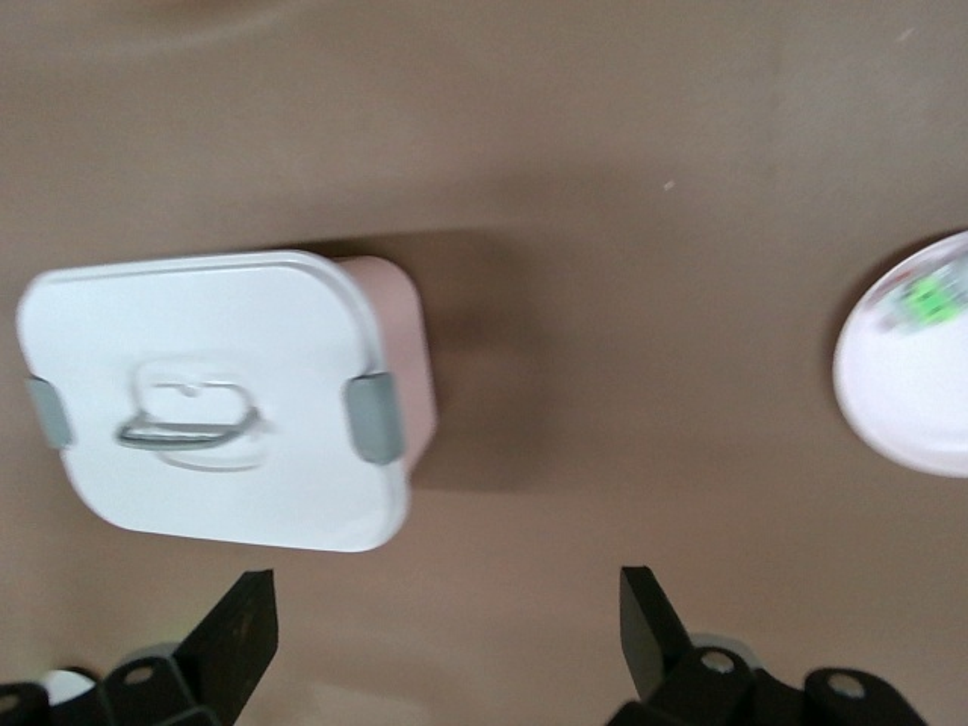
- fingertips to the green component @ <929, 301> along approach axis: 24.1 cm
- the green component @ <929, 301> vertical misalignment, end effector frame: Up by 7.6 cm
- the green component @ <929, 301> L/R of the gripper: Right
